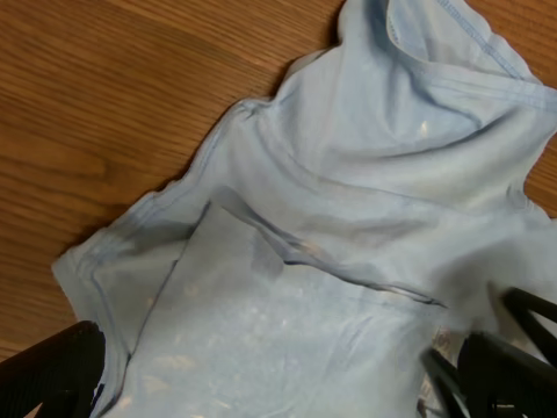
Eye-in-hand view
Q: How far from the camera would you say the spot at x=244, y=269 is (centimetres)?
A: 25.0 centimetres
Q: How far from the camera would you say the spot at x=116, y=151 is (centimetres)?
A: 22.8 centimetres
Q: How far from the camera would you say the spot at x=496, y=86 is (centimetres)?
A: 26.0 centimetres
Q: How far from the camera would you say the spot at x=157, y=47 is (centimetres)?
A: 22.5 centimetres
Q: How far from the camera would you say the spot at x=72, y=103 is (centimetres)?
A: 22.0 centimetres
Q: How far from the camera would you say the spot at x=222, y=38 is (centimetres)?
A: 23.1 centimetres
